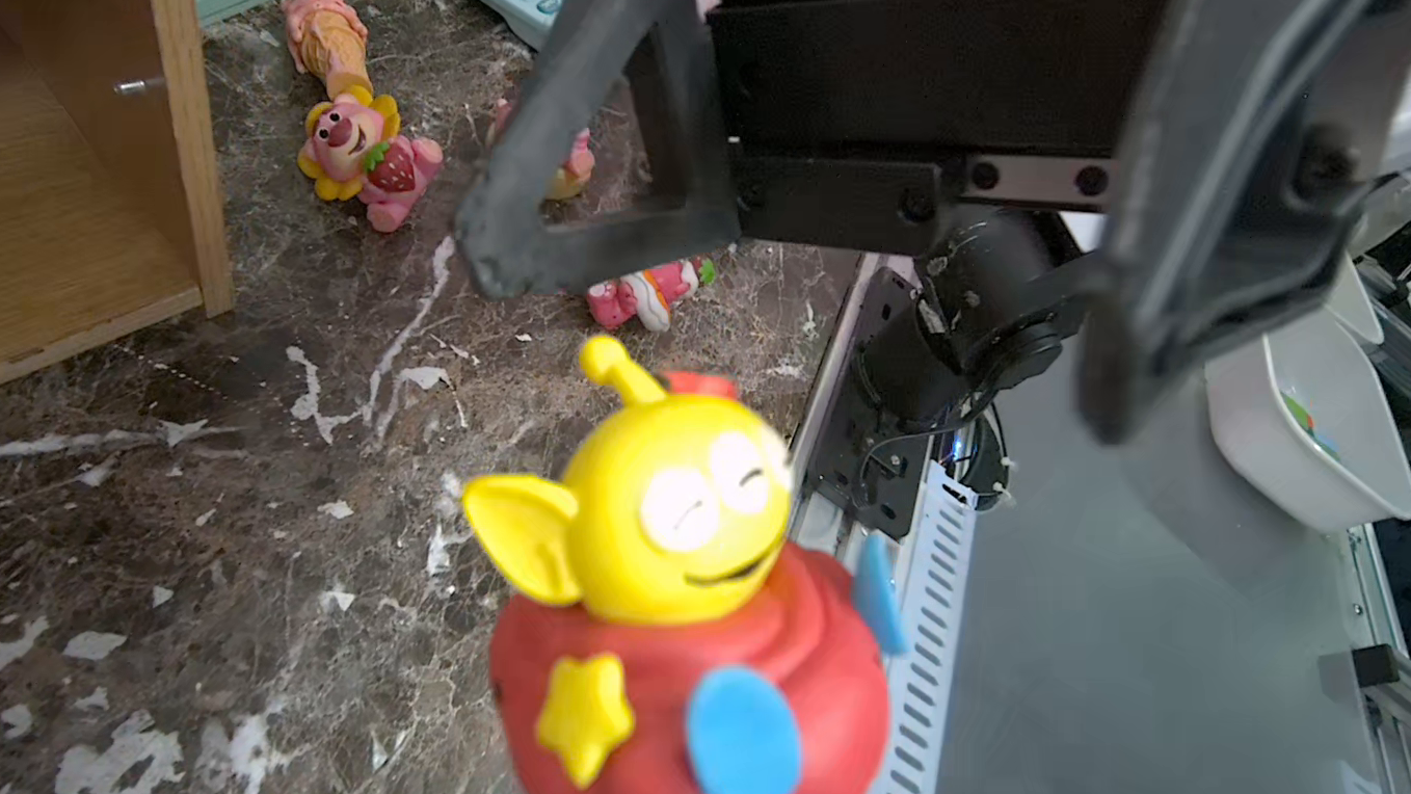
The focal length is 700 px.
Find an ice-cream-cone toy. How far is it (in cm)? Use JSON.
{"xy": [689, 677], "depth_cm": 5.9}
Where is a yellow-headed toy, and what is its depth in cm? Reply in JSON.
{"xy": [654, 534], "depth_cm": 6.1}
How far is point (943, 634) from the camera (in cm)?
40.2
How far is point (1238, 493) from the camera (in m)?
0.614
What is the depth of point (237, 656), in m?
0.256
